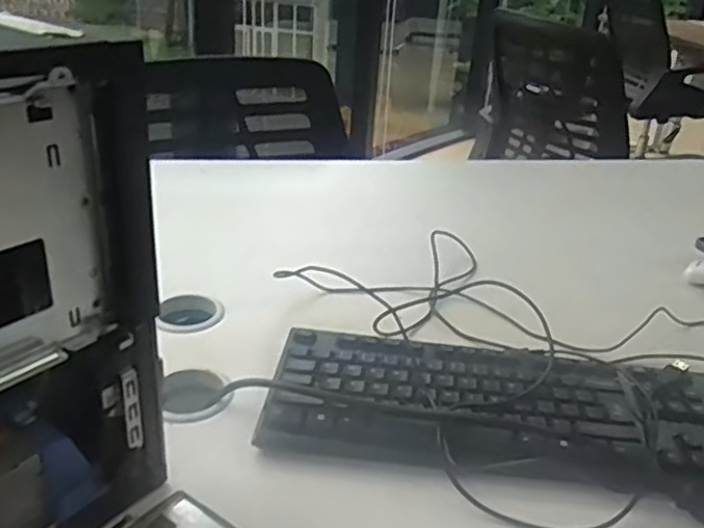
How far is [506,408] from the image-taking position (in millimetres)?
515

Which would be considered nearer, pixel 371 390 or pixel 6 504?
pixel 6 504

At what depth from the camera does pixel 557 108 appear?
1631mm

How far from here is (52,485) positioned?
40.4 cm

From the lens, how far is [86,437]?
423 mm

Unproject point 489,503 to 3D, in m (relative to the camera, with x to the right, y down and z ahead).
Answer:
(0.095, 0.166, 0.457)

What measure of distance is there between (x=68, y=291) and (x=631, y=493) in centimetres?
39.4

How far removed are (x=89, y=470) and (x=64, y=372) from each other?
0.06 meters

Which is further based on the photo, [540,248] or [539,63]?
[539,63]

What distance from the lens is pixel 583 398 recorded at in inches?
21.00

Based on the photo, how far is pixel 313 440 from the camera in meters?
0.49

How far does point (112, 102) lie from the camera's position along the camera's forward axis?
35.9 cm

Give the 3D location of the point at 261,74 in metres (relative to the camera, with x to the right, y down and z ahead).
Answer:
(-0.163, -0.345, 1.228)

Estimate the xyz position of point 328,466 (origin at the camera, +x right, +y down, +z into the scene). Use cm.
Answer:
(-1.6, 14.2, 47.5)

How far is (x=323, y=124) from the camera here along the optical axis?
1.24 meters

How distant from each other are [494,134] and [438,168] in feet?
2.82

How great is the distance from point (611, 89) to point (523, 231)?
0.70m

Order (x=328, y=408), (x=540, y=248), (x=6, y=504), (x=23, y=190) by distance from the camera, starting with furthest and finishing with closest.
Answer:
1. (x=540, y=248)
2. (x=328, y=408)
3. (x=6, y=504)
4. (x=23, y=190)

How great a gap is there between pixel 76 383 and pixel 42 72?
19.4 cm

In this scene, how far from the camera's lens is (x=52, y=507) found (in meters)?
0.41

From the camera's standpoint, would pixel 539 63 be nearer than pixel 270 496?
No

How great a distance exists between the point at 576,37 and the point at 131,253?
134.4 cm

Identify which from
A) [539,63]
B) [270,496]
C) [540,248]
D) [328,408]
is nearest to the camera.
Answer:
[270,496]
